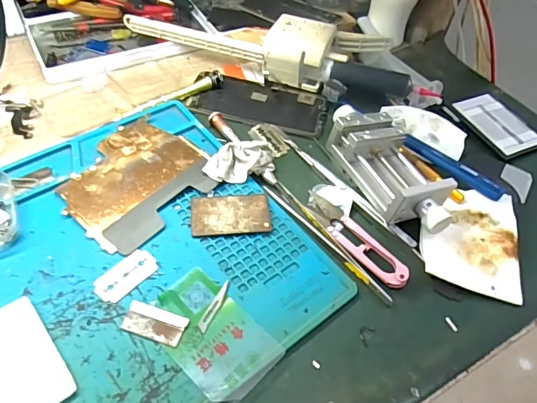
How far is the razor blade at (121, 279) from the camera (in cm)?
29.9
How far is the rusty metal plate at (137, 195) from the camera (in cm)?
34.9
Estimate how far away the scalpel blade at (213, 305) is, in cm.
28.9
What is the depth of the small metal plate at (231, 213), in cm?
33.7
